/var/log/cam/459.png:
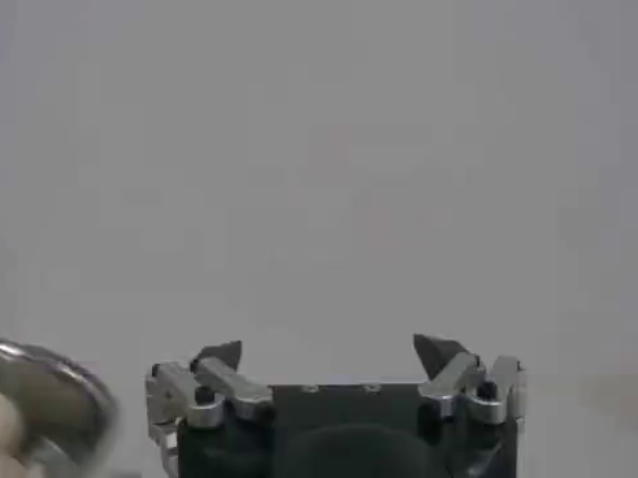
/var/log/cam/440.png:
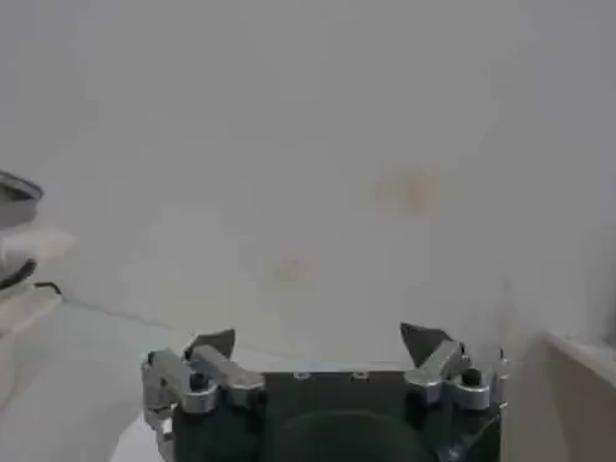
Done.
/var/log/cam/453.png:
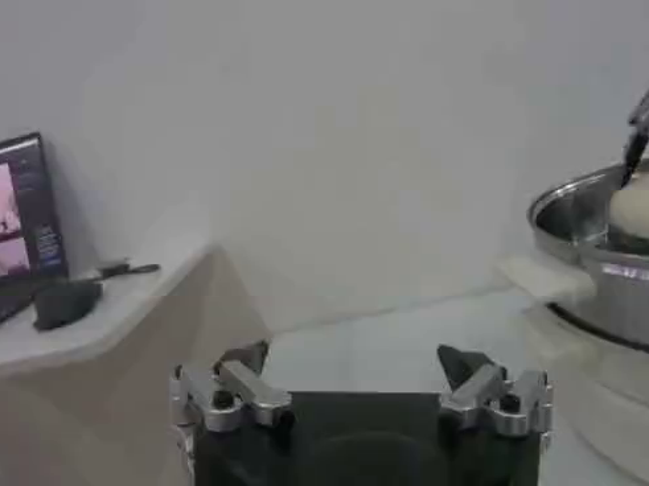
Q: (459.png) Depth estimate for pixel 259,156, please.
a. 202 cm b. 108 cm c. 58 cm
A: c. 58 cm
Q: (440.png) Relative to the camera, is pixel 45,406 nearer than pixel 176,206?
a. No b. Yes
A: b. Yes
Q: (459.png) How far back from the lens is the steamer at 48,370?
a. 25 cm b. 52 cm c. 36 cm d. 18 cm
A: c. 36 cm
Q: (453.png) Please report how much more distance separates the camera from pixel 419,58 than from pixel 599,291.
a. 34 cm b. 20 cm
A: a. 34 cm
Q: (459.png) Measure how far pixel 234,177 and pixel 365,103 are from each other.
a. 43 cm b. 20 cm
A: b. 20 cm
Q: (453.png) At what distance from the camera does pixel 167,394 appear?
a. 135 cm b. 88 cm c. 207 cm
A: b. 88 cm
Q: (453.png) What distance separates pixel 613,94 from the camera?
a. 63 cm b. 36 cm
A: a. 63 cm
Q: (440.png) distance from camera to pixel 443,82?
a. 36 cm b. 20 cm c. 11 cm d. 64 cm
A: d. 64 cm
